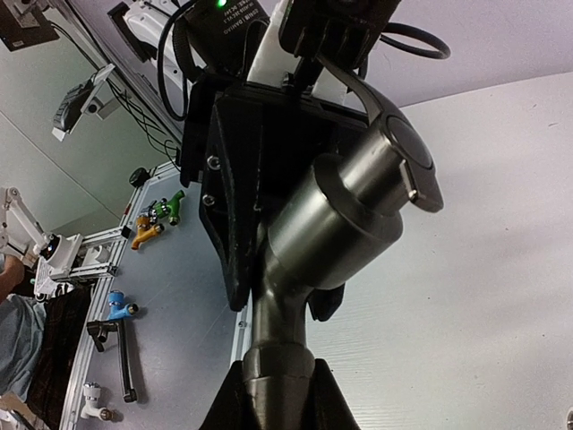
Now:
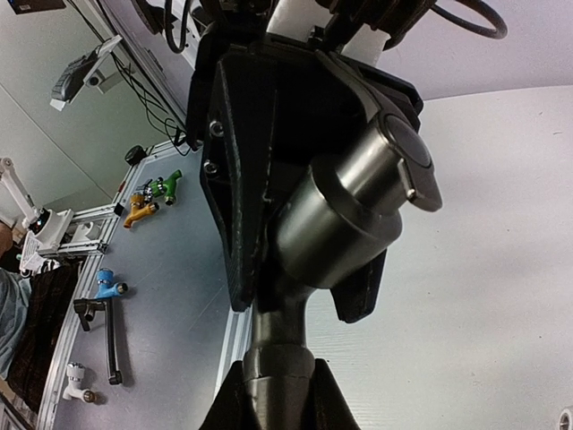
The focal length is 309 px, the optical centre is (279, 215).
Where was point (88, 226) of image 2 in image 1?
[97, 249]
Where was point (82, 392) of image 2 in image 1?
[99, 411]
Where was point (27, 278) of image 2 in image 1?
[41, 302]
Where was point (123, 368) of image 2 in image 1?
[137, 386]
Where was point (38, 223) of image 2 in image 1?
[48, 249]
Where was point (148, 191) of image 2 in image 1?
[152, 212]
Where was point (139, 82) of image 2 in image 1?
[136, 107]
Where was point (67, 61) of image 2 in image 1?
[65, 89]
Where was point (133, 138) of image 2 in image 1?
[136, 160]
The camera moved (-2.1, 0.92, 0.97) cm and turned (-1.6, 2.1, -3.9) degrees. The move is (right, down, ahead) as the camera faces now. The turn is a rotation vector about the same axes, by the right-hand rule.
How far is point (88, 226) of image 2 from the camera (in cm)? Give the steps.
Match in image 1: (97, 249)
Lens distortion: too large to triangulate
Estimated depth ≈ 78.9 cm
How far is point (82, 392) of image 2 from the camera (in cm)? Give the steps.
Match in image 1: (99, 411)
Lens distortion: too large to triangulate
Estimated depth ≈ 43.4 cm
